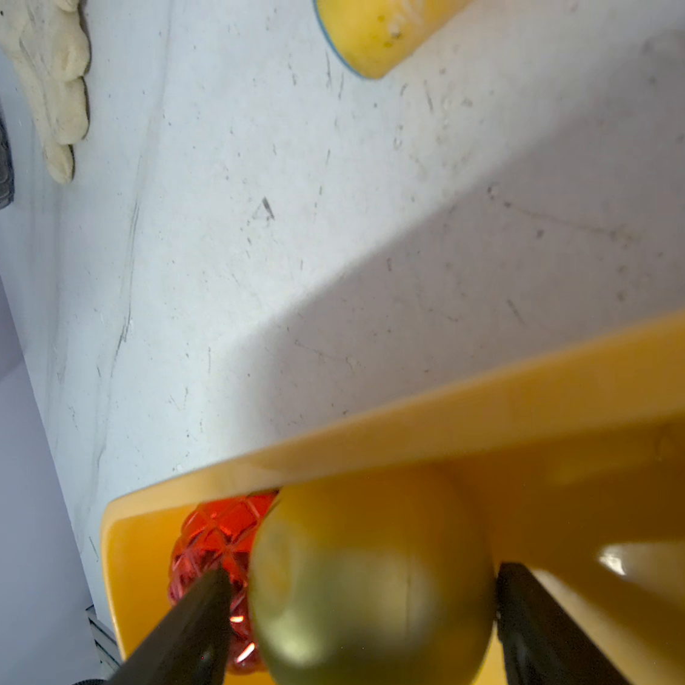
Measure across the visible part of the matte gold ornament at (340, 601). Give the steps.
Physical span ~ 5.2 cm
Opposite edges: (249, 601), (494, 601)
Span in pixels = 494 - 249 = 245 px
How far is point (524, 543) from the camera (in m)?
0.107
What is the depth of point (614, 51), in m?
0.076
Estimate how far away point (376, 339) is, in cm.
12.6
